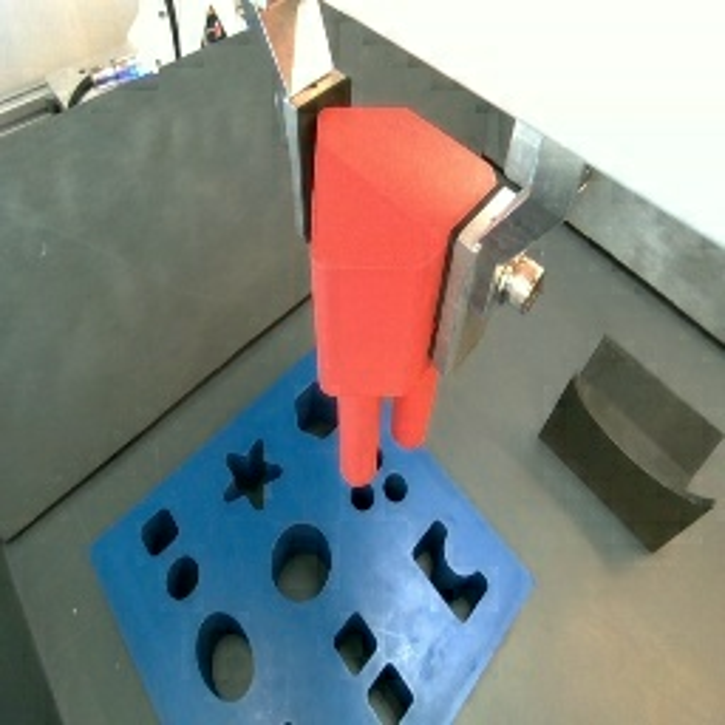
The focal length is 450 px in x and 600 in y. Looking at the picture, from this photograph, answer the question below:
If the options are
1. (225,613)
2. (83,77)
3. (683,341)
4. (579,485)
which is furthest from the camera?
(83,77)

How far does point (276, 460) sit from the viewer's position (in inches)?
13.69

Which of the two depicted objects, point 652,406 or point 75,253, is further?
point 652,406

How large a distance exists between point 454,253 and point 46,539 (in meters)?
0.393

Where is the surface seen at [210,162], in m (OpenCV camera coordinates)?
(-0.130, -0.138, 0.400)

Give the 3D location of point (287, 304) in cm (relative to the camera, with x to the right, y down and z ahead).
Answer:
(-7.2, -5.0, 48.4)

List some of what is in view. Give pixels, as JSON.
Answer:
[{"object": "blue board", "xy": [284, 581]}]

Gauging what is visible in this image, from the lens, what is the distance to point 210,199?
1.337ft

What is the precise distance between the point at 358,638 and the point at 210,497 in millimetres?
135

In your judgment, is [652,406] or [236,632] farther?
[652,406]

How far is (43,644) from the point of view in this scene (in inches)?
12.76

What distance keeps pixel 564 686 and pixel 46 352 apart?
1.425ft

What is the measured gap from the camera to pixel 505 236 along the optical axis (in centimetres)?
10.4

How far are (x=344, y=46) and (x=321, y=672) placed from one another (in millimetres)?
425

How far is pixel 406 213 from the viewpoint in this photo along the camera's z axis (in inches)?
4.45

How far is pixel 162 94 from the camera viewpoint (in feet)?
1.165

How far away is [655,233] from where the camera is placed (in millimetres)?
504

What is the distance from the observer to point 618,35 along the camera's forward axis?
0.062 m
